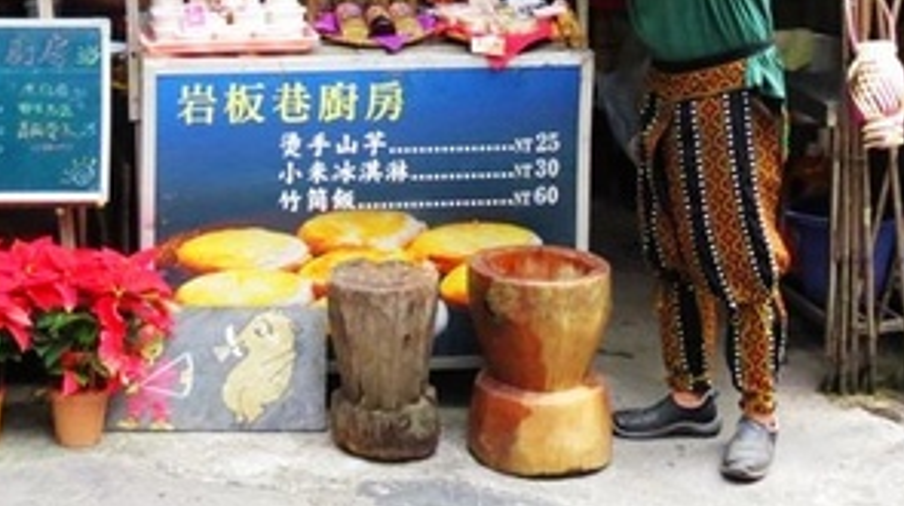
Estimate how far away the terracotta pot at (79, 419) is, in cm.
594.1
